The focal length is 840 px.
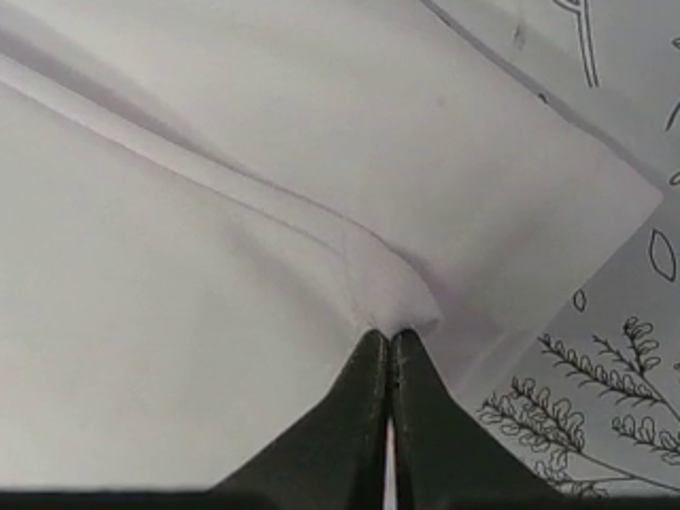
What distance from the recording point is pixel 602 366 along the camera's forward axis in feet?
0.525

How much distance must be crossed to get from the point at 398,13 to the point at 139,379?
4.14 inches

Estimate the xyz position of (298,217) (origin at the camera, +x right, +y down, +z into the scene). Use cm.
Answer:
(-0.8, -0.8, 17.3)

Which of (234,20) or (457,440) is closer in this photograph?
(457,440)

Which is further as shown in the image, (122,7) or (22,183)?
(22,183)

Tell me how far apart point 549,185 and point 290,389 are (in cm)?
7.4

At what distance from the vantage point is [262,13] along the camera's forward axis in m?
0.161

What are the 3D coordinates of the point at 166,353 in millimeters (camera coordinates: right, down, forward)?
(-39, 23, 195)

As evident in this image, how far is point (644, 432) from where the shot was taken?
161 mm

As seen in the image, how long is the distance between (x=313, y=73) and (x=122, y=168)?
0.050 meters

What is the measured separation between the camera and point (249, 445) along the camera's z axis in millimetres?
195

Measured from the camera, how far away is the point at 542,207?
0.154 meters

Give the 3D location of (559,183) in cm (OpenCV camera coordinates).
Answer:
(4.0, -1.3, 15.1)

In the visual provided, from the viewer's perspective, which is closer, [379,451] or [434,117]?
[379,451]

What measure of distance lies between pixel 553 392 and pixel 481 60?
0.067 metres

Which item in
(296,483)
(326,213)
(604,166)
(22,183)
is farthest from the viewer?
(22,183)

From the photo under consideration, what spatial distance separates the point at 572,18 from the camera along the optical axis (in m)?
0.142

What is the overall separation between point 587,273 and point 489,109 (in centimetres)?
3.6

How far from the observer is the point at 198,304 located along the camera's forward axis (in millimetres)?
188

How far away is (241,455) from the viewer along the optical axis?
0.646 ft

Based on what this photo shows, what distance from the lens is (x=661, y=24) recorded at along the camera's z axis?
0.138 m

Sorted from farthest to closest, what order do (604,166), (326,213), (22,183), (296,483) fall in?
(22,183) > (326,213) > (604,166) > (296,483)
